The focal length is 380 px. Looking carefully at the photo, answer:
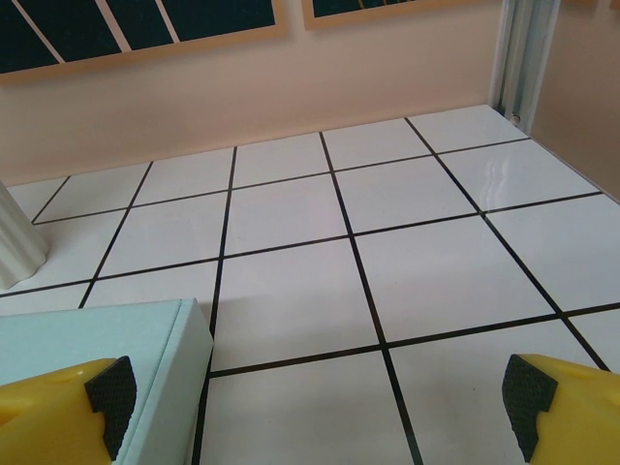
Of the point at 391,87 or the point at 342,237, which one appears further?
the point at 391,87

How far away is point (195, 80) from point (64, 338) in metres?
0.33

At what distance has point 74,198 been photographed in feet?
1.32

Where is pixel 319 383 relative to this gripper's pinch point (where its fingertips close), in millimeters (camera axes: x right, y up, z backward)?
(3, -42, -106)

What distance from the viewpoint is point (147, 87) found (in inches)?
16.98

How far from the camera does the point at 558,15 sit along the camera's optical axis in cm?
38.7

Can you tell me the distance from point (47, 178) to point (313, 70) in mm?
356

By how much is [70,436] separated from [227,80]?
1.397 ft

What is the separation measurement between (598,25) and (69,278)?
503 millimetres

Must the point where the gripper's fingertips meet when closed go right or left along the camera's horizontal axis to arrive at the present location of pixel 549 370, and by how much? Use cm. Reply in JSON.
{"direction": "right", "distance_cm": 4.8}

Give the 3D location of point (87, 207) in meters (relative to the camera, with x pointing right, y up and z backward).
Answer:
(-0.223, 0.029, -0.381)

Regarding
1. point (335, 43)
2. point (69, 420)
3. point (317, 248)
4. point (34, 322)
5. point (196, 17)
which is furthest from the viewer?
point (335, 43)

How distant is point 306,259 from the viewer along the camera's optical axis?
0.905ft

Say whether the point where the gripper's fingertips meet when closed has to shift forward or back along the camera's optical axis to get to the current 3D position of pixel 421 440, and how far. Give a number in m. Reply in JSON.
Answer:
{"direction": "forward", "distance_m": 0.077}

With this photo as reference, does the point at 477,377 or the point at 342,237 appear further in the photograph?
the point at 342,237

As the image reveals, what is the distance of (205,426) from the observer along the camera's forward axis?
18.9 centimetres

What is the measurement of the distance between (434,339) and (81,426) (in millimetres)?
180

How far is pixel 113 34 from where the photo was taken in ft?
1.31

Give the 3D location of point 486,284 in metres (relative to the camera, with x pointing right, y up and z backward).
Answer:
(0.109, -0.029, -0.235)

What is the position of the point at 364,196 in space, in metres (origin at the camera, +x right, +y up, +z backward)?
(0.047, 0.035, -0.329)

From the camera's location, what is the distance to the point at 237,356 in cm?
21.9

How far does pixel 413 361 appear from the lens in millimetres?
201

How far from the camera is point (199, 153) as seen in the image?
0.46 meters

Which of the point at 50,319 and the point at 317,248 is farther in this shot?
the point at 317,248

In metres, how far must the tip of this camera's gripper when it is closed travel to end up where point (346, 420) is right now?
0.10

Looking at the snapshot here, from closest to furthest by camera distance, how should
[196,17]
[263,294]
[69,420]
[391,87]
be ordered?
[69,420] < [263,294] < [196,17] < [391,87]

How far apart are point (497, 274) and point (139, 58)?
16.26 inches
